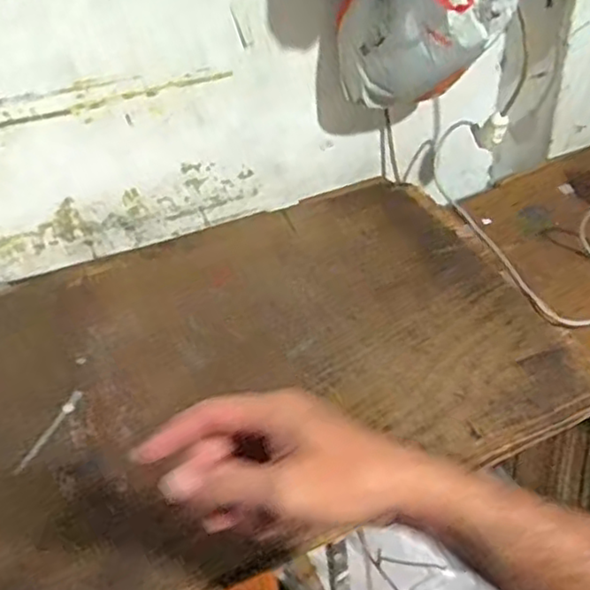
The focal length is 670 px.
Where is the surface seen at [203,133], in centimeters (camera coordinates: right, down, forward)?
(-15.4, -28.0, 118.0)

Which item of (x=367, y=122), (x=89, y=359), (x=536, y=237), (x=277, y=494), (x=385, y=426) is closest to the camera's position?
(x=277, y=494)

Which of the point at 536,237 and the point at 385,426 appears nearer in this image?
the point at 385,426

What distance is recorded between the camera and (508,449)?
80.7cm

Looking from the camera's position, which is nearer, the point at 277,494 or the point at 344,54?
the point at 277,494

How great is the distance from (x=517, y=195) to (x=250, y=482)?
1.056 metres

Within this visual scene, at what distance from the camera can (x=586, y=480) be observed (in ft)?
4.172

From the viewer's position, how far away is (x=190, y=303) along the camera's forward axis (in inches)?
41.60

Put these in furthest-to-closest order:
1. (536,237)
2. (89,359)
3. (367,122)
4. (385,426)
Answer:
(367,122) → (536,237) → (89,359) → (385,426)

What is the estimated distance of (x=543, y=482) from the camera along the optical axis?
1.521 m

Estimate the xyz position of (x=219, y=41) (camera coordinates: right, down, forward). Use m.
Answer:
(-0.117, -0.404, 1.078)

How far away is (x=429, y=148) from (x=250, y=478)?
112.6 centimetres

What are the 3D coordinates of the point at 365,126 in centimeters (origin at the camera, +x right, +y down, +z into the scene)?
(13.8, -32.6, 128.2)

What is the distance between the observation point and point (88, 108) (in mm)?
1086

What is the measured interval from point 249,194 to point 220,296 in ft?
0.943

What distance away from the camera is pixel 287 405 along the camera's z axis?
385mm

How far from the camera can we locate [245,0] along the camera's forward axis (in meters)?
1.049

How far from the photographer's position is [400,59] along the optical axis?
0.995 meters

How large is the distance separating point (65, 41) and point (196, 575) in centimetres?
76.0

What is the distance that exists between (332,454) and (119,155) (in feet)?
2.995

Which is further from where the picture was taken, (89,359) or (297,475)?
(89,359)

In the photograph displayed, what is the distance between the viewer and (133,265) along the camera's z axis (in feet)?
3.723

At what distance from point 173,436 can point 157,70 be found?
32.56 inches
